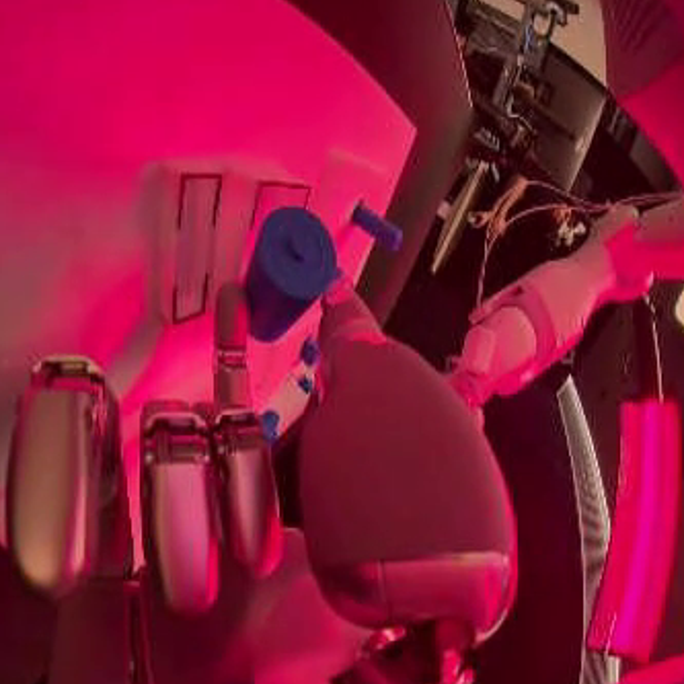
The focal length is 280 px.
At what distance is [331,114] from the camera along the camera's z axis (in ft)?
0.49

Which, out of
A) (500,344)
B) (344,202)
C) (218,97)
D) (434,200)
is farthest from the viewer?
(434,200)

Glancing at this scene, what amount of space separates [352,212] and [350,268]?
72mm

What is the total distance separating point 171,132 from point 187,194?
0.068 ft

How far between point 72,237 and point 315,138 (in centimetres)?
13.2

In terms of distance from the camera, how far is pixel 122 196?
0.07 metres

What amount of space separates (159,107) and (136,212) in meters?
0.03

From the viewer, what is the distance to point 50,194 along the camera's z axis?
0.05 metres

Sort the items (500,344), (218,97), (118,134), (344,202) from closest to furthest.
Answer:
(118,134), (218,97), (344,202), (500,344)

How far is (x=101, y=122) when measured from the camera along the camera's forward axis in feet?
0.18

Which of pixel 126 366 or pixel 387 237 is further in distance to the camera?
pixel 387 237

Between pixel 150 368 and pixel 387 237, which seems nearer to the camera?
pixel 150 368

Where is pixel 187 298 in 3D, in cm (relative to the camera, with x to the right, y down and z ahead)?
(-6.8, -1.7, 11.0)

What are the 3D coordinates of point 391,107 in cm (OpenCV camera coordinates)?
(4.9, -15.9, 20.8)

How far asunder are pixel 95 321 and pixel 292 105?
0.405 ft

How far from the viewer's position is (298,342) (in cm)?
27.0

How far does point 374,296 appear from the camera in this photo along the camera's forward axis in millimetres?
492

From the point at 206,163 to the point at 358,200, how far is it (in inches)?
6.25

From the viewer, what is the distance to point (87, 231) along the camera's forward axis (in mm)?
64

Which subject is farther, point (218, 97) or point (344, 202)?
point (344, 202)

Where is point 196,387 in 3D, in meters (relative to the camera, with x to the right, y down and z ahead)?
(-0.093, 0.023, 0.160)

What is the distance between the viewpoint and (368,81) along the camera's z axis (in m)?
0.16

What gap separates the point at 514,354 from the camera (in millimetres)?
335
